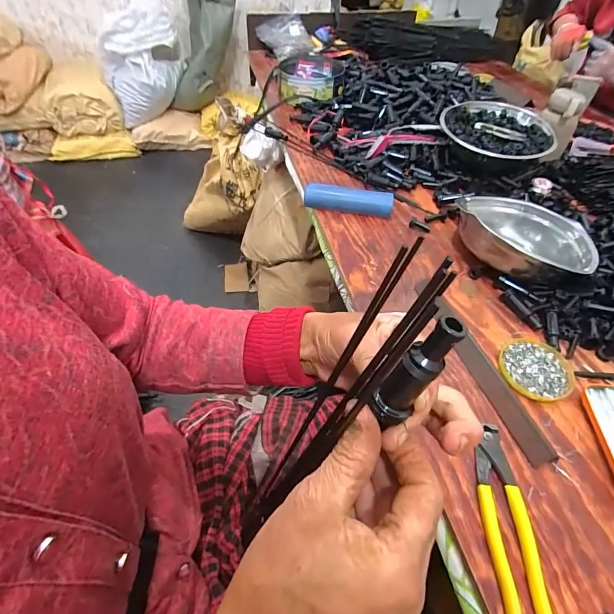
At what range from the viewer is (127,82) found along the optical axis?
205.5 centimetres

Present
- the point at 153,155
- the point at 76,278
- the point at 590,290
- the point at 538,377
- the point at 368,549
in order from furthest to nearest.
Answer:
the point at 153,155, the point at 590,290, the point at 538,377, the point at 76,278, the point at 368,549

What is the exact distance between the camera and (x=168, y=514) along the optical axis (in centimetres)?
36.9

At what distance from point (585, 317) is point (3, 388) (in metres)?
0.62

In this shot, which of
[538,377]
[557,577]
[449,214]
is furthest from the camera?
[449,214]

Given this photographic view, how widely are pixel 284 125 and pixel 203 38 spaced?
1730mm

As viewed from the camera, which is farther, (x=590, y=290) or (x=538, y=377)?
(x=590, y=290)

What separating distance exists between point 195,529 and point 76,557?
0.22m

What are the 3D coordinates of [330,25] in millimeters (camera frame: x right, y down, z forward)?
(88, -1017, 1254)

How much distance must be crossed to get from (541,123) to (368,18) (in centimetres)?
94.3

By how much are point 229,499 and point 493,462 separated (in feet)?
0.98

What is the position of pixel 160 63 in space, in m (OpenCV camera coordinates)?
(-0.895, -1.495, 2.169)

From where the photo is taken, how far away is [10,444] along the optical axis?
17.6 cm

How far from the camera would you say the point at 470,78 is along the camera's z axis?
3.597 feet

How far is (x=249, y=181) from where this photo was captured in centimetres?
125.9

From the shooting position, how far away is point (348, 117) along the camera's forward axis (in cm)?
89.0

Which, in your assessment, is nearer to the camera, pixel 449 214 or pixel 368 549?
pixel 368 549

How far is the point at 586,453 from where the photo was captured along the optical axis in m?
0.39

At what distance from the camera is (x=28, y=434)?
0.606 ft

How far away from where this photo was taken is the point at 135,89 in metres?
2.08

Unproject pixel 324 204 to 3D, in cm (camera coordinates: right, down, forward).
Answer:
(3.4, -19.5, 66.8)

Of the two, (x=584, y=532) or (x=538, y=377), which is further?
(x=538, y=377)

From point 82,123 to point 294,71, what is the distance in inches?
65.75
